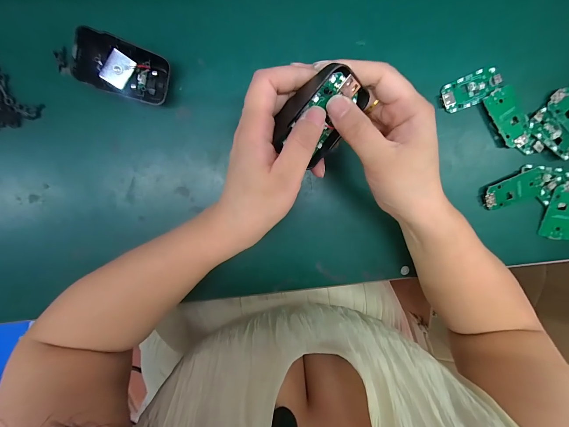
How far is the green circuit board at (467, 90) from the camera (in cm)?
27.7
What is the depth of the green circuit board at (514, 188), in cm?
29.3
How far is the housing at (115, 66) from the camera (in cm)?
23.5
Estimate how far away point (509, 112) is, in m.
0.279
